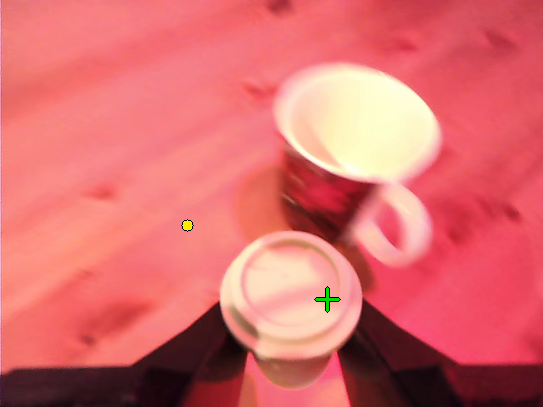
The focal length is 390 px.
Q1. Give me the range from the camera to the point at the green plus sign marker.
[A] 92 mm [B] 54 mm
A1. A

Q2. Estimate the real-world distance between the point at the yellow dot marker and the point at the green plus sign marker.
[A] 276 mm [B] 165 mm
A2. B

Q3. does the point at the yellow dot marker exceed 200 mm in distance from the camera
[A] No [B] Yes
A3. B

